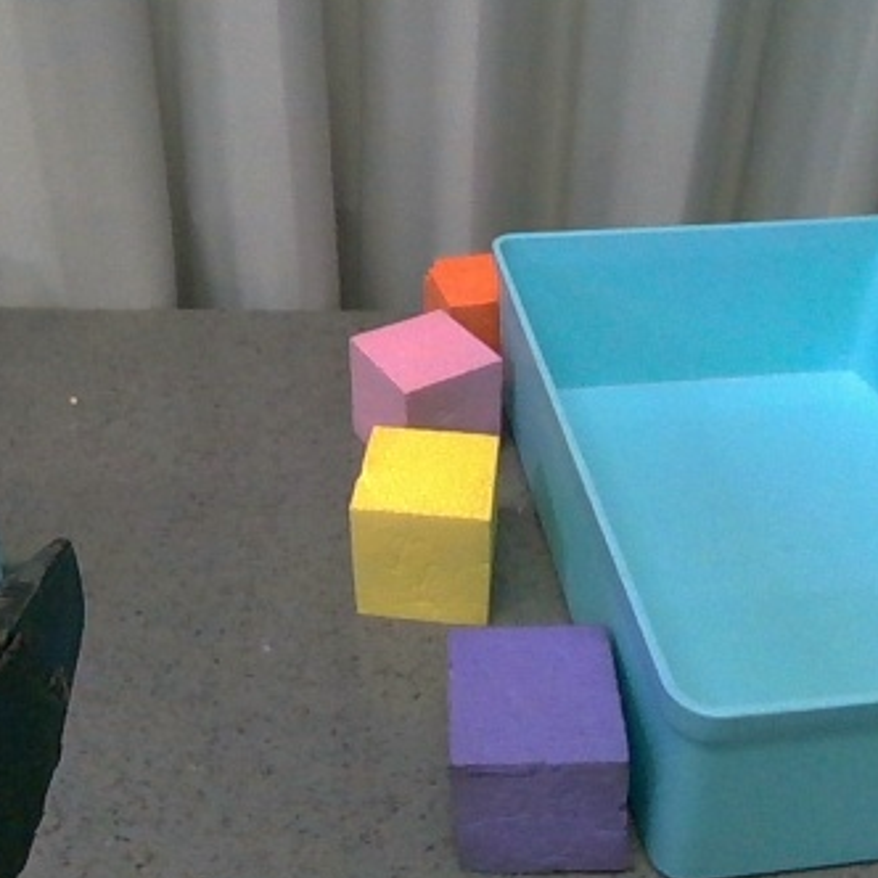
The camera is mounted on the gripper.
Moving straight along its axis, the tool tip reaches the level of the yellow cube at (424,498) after 11 inches.
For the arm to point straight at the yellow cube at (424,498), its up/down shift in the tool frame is 8 inches down.
